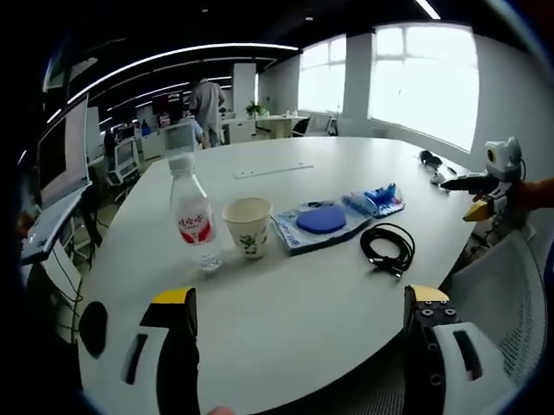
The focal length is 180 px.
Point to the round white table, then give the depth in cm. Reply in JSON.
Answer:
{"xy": [286, 311], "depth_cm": 21.0}

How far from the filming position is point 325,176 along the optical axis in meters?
0.589

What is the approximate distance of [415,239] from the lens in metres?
0.328

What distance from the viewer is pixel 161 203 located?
0.430 m

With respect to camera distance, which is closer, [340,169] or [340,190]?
[340,190]

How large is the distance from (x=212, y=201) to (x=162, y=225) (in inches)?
5.74

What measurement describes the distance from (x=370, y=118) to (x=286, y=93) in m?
3.019

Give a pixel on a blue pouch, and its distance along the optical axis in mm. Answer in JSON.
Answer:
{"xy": [374, 200], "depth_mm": 418}

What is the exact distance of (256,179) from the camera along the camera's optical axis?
560 millimetres

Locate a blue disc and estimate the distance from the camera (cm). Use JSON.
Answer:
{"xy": [316, 221], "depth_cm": 36.1}

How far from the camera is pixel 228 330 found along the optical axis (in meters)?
0.180

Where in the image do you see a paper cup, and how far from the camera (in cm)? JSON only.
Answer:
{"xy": [248, 226], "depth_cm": 24.2}

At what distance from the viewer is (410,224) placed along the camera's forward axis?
14.78 inches

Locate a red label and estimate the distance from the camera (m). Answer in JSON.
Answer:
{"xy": [196, 220], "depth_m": 0.206}

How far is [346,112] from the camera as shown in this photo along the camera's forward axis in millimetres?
2876

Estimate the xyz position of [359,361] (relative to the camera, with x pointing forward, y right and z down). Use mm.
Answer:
(147, 74, 170)

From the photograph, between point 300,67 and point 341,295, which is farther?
point 300,67

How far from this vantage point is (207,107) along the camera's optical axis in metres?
2.078

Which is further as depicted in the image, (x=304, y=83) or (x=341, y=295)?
(x=304, y=83)

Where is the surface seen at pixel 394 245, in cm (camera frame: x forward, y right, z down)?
(31.4, 19.2, 6.4)

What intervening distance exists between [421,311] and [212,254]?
259 millimetres

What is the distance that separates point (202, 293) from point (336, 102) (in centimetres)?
378.8

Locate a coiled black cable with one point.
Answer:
(387, 249)
